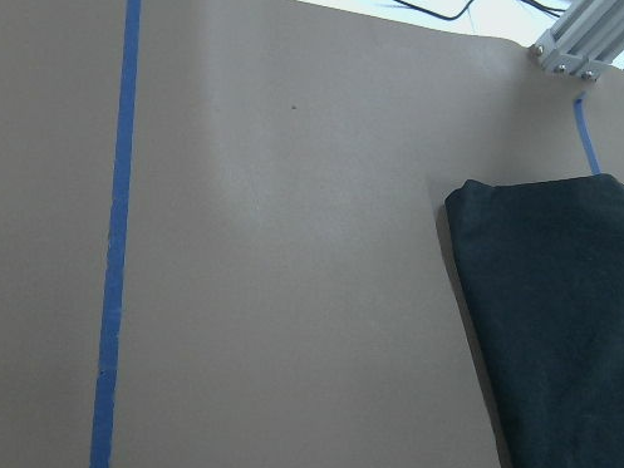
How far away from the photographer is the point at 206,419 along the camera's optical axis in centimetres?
31.3

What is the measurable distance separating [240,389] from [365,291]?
0.109 meters

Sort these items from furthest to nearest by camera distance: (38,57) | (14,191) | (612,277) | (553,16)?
1. (553,16)
2. (612,277)
3. (38,57)
4. (14,191)

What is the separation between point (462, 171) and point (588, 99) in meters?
0.189

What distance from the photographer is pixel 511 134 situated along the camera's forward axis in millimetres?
510

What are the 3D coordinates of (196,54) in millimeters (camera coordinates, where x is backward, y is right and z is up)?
(-435, -85, 132)

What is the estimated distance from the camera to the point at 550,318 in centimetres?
41.1

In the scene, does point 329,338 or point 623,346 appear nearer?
point 329,338

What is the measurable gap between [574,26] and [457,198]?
0.213m

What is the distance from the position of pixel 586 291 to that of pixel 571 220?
5.5cm

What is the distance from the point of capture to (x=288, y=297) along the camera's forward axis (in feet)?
1.198

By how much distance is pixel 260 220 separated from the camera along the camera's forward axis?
38.6 cm

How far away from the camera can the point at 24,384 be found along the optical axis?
292 millimetres

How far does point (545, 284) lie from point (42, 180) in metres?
0.345

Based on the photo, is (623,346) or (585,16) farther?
(585,16)

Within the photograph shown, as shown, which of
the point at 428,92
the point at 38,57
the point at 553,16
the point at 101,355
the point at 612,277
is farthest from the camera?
the point at 553,16

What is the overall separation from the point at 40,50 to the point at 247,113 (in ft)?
0.473

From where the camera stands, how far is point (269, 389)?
13.13 inches

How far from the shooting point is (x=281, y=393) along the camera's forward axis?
33.4 centimetres

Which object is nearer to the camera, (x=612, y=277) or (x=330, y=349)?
(x=330, y=349)

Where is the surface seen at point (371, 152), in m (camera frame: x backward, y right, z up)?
(-0.447, 0.044, 0.061)

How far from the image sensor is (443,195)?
1.482 ft

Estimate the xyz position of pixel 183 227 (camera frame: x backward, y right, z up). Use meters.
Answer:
(-0.364, -0.080, 0.004)
